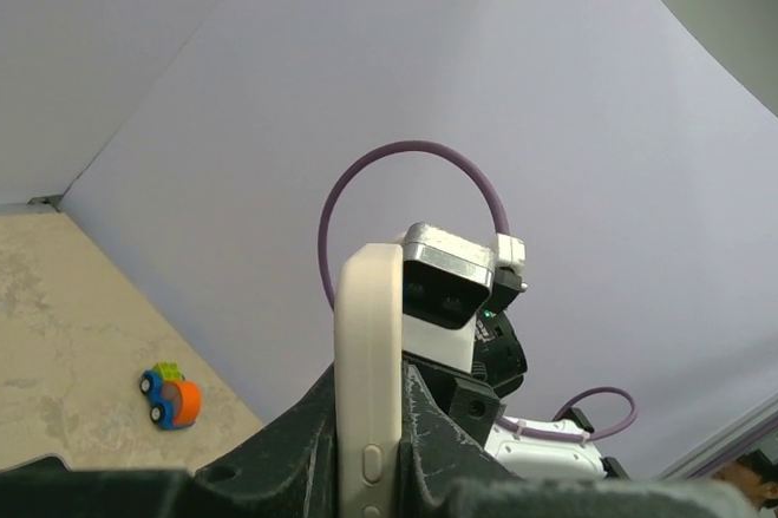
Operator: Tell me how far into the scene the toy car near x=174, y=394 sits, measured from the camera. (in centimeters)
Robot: 70.5 cm
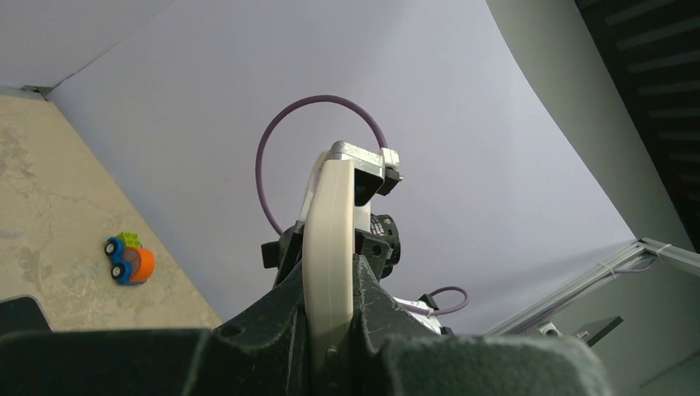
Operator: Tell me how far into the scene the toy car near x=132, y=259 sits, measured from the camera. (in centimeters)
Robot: 63.3 cm
